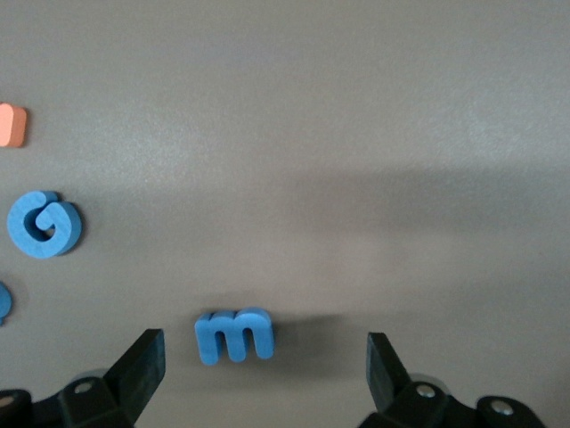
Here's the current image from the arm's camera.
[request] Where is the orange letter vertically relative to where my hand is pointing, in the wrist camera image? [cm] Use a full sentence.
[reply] In the tool frame, the up-or-down offset from the tool line to the orange letter is 10.5 cm up.
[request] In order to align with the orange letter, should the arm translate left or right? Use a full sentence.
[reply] In the photo, the orange letter is found to the left of the gripper.
